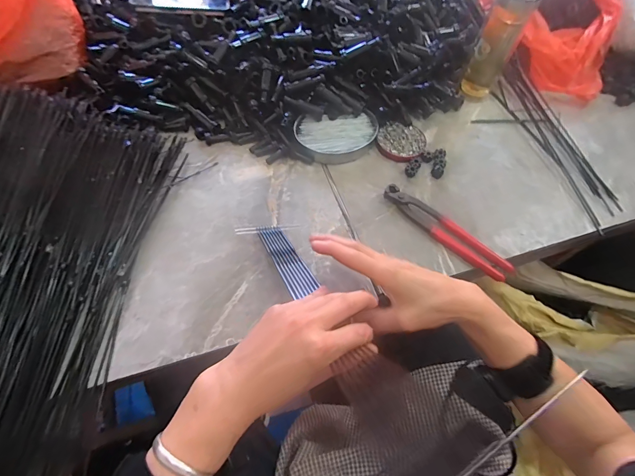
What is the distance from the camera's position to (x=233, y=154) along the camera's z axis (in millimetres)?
554

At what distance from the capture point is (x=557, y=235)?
0.50m

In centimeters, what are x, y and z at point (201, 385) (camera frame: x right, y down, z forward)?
(-9.3, 11.9, 27.3)

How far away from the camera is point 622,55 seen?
677 mm

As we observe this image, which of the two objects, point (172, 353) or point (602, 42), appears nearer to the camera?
point (172, 353)

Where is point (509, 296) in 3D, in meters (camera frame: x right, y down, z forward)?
(0.330, 0.102, 0.587)

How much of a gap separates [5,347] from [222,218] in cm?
27.3

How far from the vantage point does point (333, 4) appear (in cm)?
59.6

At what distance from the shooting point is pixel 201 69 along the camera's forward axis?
57.2 centimetres

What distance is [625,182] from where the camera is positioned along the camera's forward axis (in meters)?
0.56

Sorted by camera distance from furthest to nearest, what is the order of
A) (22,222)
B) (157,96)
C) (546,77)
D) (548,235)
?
(546,77) > (157,96) > (548,235) > (22,222)

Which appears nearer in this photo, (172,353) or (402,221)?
(172,353)

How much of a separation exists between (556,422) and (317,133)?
478 mm

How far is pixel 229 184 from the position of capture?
20.65 inches

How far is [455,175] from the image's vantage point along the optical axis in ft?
1.77

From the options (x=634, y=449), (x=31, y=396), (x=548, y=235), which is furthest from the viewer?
(x=548, y=235)

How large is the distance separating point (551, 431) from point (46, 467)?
499 mm

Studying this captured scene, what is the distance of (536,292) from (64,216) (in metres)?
0.76

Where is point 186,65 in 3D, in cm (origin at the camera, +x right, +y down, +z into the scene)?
(-21.1, -27.7, 57.0)

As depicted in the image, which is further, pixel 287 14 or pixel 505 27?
pixel 287 14

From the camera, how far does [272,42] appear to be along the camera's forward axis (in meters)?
0.58

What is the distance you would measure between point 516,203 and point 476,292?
250mm

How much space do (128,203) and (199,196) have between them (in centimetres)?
9.2
